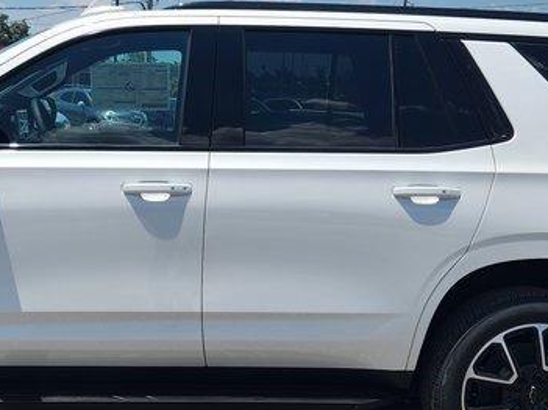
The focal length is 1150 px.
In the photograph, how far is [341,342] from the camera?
4.37 m

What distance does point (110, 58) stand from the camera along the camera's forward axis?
443 cm

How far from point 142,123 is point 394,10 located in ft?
3.71

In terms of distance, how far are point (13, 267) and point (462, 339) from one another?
1729 millimetres

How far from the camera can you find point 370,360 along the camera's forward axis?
4.43 metres

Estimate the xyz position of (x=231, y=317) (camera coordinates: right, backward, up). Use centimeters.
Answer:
(-16, -431, -42)

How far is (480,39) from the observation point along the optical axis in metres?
4.63

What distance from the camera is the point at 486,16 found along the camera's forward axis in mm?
4754

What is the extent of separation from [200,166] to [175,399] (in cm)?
90

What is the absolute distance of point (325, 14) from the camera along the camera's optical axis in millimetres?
4594

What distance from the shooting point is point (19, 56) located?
4.37 metres

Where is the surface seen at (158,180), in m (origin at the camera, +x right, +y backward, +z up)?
(-0.43, -4.25, 0.09)

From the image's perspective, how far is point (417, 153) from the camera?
4446 mm

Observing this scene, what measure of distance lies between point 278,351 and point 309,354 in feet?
0.40

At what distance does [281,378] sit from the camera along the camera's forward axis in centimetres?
443

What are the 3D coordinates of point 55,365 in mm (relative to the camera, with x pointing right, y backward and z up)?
(-833, -4305, -613)

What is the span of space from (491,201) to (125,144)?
4.62ft

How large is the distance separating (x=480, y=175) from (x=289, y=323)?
0.92 metres
